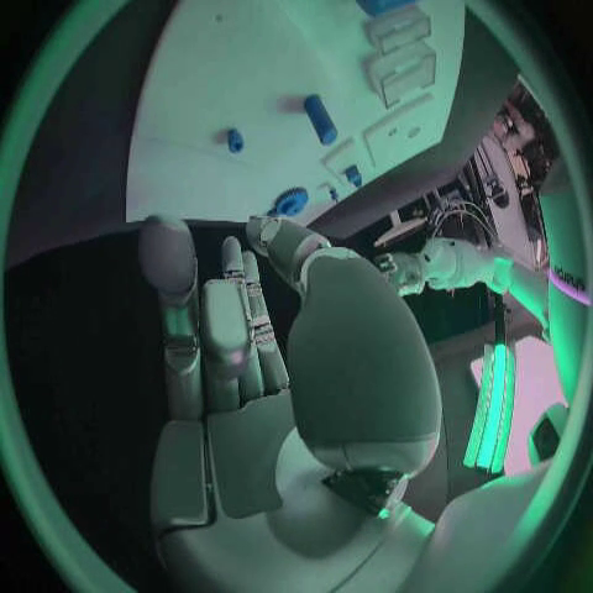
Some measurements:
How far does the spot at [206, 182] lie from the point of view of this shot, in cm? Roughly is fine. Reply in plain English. The distance from the camera to the spot at [206, 182] is 15 cm.
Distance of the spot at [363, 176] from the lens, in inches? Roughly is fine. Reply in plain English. The spot at [363, 176] has a depth from the camera of 11 in.
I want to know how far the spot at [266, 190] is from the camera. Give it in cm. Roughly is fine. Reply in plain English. From where the picture was taken, the spot at [266, 190] is about 22 cm away.
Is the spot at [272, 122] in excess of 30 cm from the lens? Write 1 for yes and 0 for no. 0
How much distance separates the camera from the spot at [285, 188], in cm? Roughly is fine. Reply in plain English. The range from the camera to the spot at [285, 188] is 24 cm.
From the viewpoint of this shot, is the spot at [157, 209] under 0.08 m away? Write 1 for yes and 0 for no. 0
